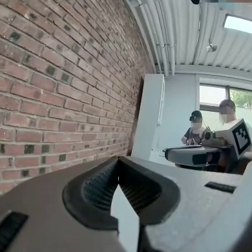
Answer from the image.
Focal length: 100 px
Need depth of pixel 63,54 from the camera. 32.1 cm
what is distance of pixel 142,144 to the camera 123.3 cm
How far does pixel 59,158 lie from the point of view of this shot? 44.8 cm
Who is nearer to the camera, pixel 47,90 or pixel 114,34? pixel 47,90
